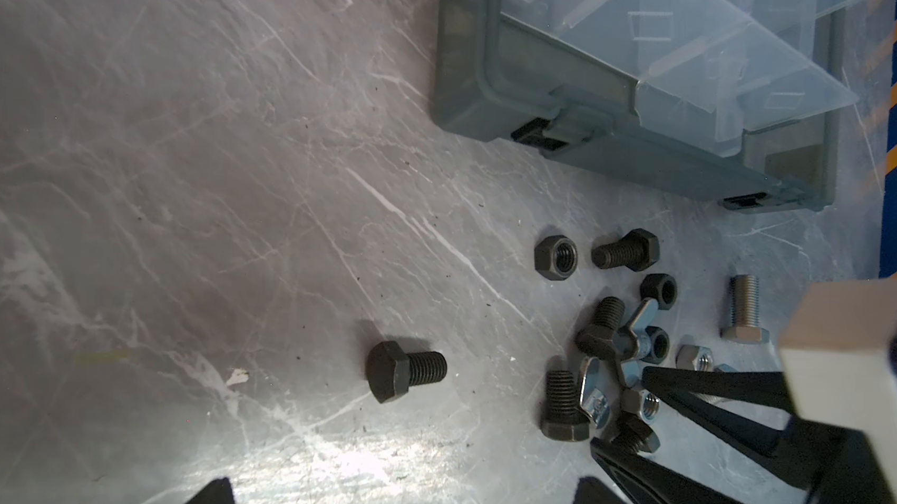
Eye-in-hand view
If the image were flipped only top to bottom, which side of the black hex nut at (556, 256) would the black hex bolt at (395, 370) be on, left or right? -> left
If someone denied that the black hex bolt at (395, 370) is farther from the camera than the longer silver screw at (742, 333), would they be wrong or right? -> right
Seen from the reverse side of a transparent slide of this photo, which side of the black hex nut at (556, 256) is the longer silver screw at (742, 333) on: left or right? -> left
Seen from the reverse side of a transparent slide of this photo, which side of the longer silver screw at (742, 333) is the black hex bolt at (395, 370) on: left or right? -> right
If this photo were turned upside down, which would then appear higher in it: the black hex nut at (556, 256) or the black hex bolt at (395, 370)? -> the black hex bolt
